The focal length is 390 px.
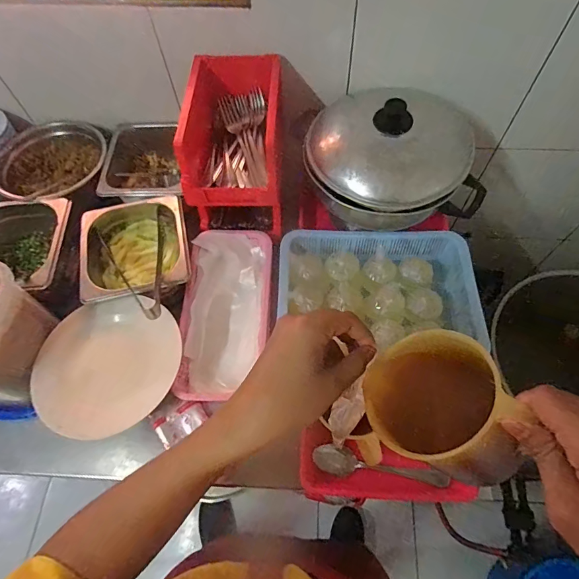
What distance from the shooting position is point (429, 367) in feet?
1.032

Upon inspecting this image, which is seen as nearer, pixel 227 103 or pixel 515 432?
pixel 515 432

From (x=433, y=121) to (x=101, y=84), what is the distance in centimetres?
68.4

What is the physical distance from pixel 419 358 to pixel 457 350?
1.25 inches

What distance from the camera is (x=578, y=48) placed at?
749 millimetres

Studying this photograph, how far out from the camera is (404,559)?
1186 mm

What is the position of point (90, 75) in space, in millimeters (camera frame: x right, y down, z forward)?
(-407, -439, 794)

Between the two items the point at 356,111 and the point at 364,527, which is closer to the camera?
the point at 356,111

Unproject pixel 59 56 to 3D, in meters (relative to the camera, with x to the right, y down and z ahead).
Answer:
(-0.438, -0.445, 0.741)

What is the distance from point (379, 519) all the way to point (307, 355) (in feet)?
3.961

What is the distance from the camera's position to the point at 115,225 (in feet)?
2.188

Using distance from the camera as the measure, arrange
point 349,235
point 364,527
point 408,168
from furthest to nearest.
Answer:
point 364,527 → point 349,235 → point 408,168

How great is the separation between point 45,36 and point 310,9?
1.620 feet

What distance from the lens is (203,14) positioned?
64.3cm

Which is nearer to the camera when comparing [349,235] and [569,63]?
[349,235]

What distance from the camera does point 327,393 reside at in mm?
290

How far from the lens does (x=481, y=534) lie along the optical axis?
1.046 metres

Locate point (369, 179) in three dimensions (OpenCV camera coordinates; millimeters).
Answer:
(111, -153, 534)

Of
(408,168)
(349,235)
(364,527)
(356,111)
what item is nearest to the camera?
(408,168)

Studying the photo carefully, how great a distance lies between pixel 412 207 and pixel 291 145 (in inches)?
9.73

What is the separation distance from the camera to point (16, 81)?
721 mm

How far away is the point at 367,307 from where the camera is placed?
1.903 ft

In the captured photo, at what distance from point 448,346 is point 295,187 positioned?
45.6 centimetres
